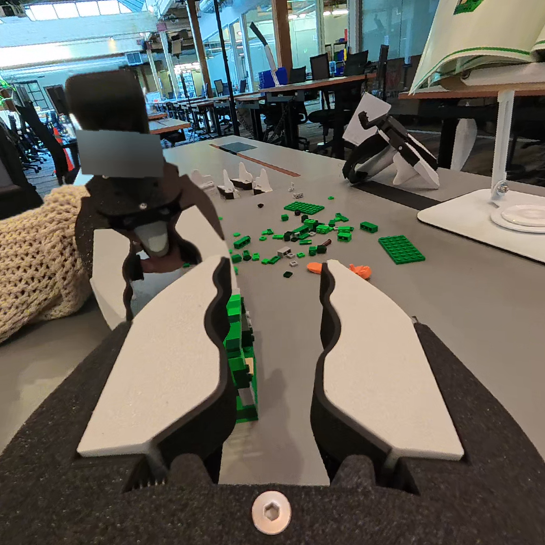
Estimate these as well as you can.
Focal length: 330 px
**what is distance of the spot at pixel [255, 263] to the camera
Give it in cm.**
Looks like 41.3cm.

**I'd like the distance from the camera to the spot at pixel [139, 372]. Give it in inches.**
It's about 3.0in away.

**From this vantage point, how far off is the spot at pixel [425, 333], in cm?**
It's 8.8cm away.

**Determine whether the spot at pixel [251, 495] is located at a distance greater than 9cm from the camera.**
No.

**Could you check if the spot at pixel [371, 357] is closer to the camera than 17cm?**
Yes.

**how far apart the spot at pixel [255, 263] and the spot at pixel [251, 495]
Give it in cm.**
Roughly 36.6cm in a straight line.

